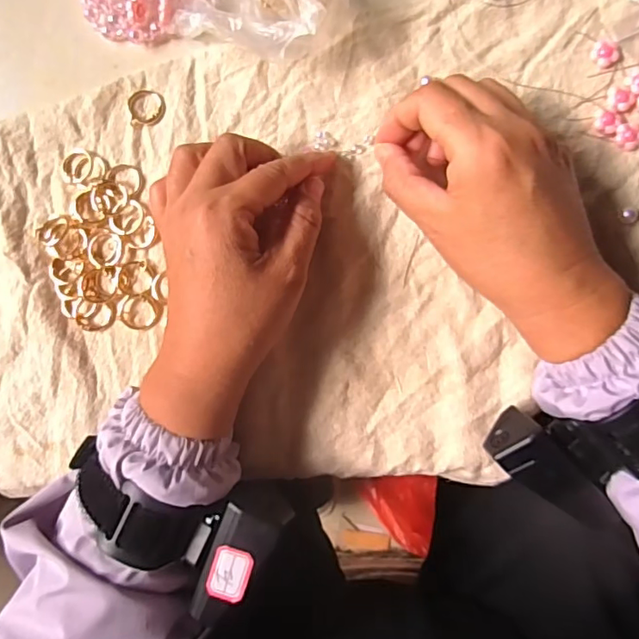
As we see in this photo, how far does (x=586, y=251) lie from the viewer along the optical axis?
25.2 centimetres

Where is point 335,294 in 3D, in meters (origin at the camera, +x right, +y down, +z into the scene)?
(0.009, -0.016, 0.307)

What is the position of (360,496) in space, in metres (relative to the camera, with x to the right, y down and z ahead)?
(0.062, 0.264, 0.823)

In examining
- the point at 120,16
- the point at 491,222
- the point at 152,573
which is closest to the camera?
the point at 491,222

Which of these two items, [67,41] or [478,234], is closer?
[478,234]

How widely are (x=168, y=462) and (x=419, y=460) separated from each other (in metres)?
0.143

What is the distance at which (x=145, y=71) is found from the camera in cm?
31.2

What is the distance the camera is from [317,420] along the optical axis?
0.312 meters

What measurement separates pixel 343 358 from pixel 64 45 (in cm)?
27.2

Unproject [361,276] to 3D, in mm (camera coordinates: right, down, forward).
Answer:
(25, -27, 309)

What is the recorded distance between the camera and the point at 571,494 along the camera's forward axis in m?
0.280

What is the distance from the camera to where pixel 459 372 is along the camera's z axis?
30.7 centimetres

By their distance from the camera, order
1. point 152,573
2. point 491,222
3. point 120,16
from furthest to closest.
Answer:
point 120,16, point 152,573, point 491,222

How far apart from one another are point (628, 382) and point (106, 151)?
0.316 metres

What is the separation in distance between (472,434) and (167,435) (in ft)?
0.555

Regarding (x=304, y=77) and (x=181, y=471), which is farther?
(x=304, y=77)

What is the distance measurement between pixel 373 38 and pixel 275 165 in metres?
0.114

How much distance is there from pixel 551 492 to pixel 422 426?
0.240ft

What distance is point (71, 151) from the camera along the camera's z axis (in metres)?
0.317

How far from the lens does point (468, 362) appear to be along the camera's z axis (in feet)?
1.004

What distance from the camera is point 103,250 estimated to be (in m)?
0.318

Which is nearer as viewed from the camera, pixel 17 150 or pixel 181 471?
pixel 181 471

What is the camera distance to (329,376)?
31.0 centimetres
